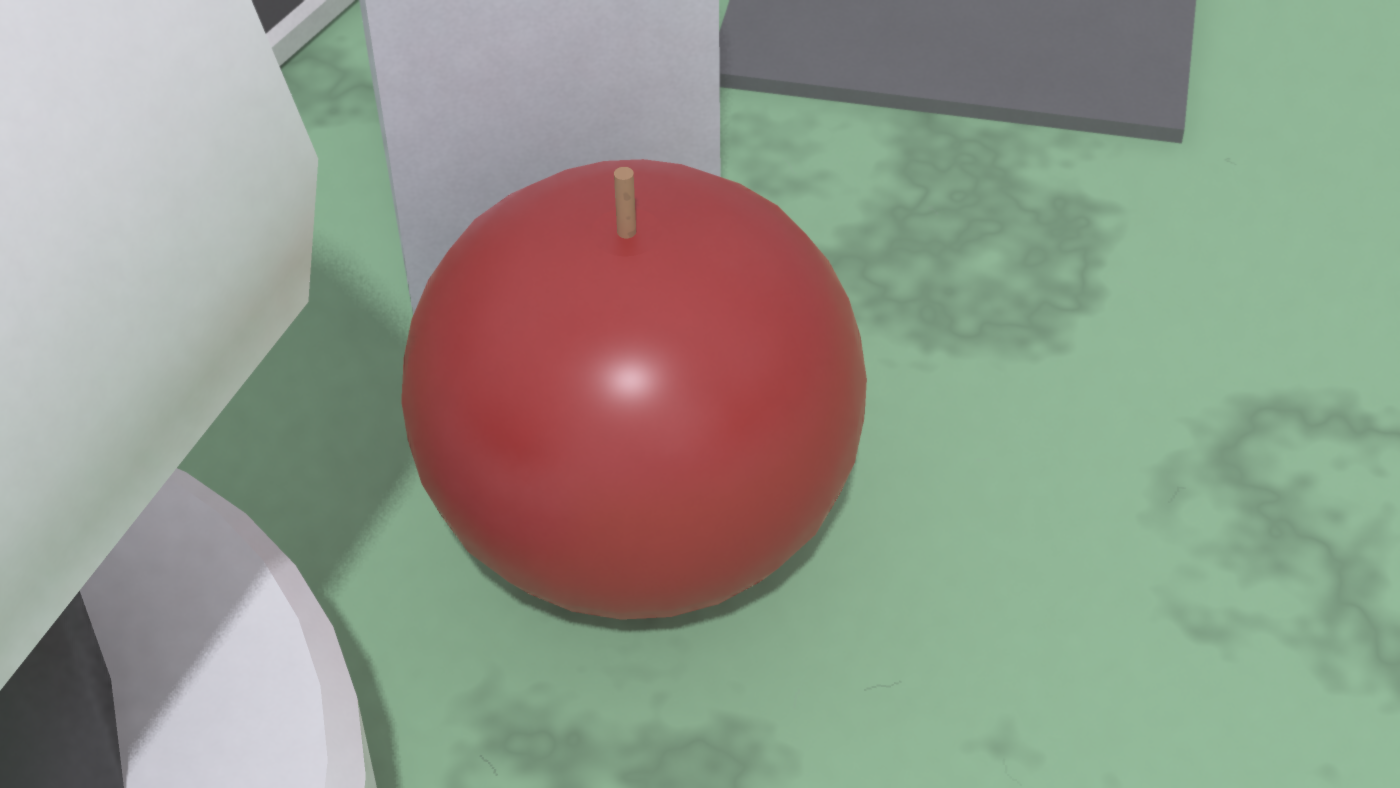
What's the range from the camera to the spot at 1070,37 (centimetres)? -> About 40.6 cm.
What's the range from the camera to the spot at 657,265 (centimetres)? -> About 28.6 cm.
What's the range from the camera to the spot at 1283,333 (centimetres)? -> About 35.9 cm.
